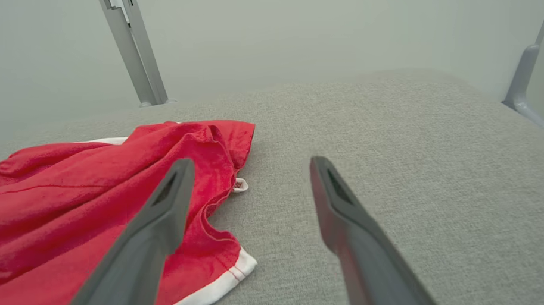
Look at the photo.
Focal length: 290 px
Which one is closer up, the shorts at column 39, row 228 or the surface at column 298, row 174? the shorts at column 39, row 228
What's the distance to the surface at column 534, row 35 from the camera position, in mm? approx. 768 millimeters
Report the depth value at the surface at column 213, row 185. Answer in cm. approx. 23.2 centimeters
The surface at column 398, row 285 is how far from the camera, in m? approx. 0.066 meters
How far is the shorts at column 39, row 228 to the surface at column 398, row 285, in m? approx. 0.228 meters
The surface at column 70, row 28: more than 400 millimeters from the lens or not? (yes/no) yes
